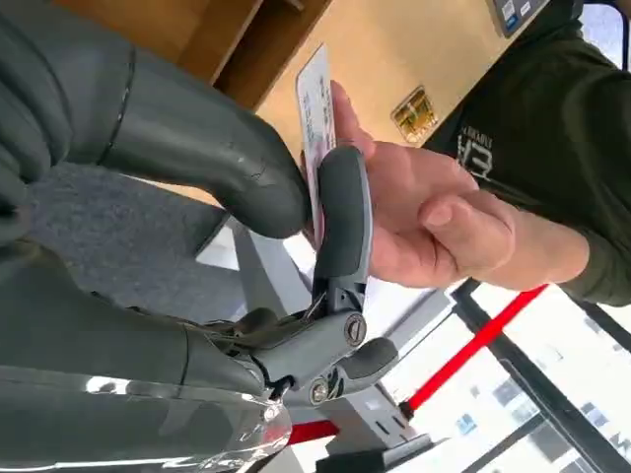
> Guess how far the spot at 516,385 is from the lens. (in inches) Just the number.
117.5
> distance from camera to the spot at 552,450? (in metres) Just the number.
2.747
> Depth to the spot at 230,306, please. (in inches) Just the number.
81.0
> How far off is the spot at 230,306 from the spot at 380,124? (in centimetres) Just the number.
161.9
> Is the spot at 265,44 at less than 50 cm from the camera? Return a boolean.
true
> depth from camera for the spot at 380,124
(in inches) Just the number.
23.6
